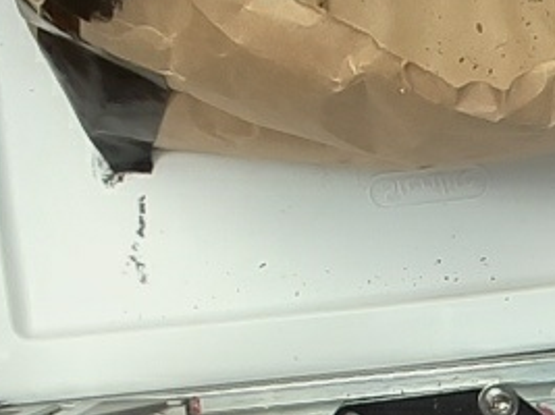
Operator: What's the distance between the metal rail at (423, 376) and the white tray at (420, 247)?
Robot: 5.9 centimeters
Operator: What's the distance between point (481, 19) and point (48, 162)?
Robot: 21.3 centimeters
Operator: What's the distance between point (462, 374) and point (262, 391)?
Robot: 9.3 centimeters
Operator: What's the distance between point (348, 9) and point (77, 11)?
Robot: 14.3 centimeters
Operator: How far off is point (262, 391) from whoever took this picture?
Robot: 31.9 centimeters
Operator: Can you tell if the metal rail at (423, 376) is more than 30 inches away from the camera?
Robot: No
